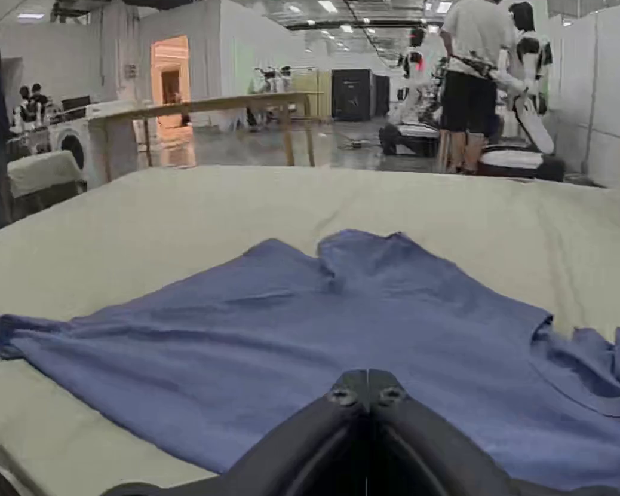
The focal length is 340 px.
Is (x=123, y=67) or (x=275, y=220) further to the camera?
(x=123, y=67)

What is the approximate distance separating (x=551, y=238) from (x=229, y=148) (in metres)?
5.475

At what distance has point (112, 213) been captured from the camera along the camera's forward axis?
855 mm

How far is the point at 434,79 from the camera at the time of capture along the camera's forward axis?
127.73 inches

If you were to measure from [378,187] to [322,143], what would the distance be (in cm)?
447.3

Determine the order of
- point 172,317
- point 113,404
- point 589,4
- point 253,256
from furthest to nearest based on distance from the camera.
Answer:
point 589,4 → point 253,256 → point 172,317 → point 113,404

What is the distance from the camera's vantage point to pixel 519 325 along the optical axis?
0.307m

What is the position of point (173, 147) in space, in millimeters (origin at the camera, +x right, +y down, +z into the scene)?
(-2596, -1815, 5897)

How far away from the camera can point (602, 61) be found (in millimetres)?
1949

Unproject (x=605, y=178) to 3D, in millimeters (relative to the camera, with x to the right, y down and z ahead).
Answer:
(2625, -611, 2200)

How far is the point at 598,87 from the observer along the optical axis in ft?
6.906

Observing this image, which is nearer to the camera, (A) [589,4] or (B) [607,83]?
(B) [607,83]

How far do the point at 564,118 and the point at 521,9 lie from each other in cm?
167.9

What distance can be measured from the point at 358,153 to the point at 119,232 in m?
3.808

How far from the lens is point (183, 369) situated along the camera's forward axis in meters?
0.299

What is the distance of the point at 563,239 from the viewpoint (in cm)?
52.1

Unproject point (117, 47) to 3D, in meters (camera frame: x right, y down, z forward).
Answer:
(-4.499, -4.274, 6.000)

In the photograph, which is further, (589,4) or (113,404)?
(589,4)

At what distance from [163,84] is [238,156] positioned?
424.8 cm

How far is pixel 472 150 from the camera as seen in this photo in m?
2.371

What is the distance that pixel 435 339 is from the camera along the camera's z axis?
0.313 meters

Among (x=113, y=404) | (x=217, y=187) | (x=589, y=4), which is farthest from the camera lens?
(x=589, y=4)

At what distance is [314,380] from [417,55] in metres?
3.856
